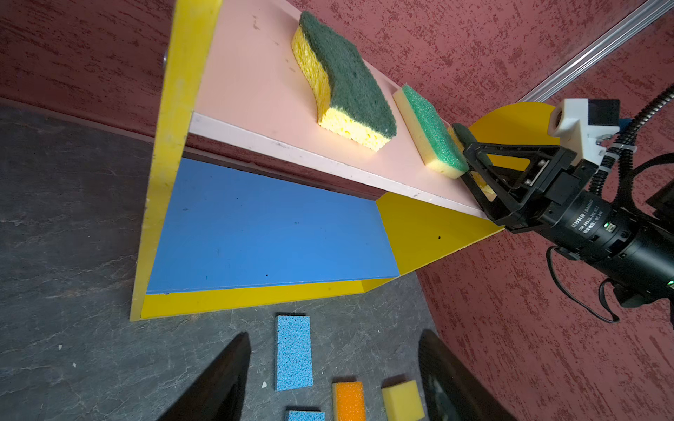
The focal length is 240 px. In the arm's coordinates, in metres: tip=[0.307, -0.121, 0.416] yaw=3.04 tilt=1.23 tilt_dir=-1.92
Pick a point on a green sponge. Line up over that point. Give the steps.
Green sponge: at (443, 158)
Where the gripper would land: (173, 401)
Error right in the image ≈ 0.139 m
Error up in the image ≈ 0.187 m
Image right, in the arm's axes = (cos(yaw), sin(yaw)) = (cos(3.04), sin(3.04)) = (-0.995, 0.101)
Image up, in the arm's axes = (-sin(yaw), cos(yaw)) = (-0.101, -0.995)
Move = error right × image right + error up × image up = 0.139 × (-0.995, 0.101) + 0.187 × (-0.101, -0.995) = (-0.157, -0.172) m
Target = tip + move = (0.307, -0.121) + (-0.157, -0.172) = (0.150, -0.293) m
Distance to move = √((-0.157)² + (-0.172)²) = 0.233 m
Lined up before moving (within 0.02 m)? 0.233 ≥ 0.02, so no
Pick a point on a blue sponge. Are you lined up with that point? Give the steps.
Blue sponge: at (293, 372)
Where the gripper would land: (173, 401)
Error right in the image ≈ 0.185 m
Error up in the image ≈ 0.044 m
Image right, in the arm's axes = (cos(yaw), sin(yaw)) = (cos(3.04), sin(3.04)) = (-0.995, 0.101)
Image up, in the arm's axes = (-sin(yaw), cos(yaw)) = (-0.101, -0.995)
Move = error right × image right + error up × image up = 0.185 × (-0.995, 0.101) + 0.044 × (-0.101, -0.995) = (-0.189, -0.025) m
Target = tip + move = (0.307, -0.121) + (-0.189, -0.025) = (0.118, -0.146) m
Distance to move = √((-0.189)² + (-0.025)²) = 0.191 m
Lined up (within 0.02 m)? 0.191 ≥ 0.02, so no
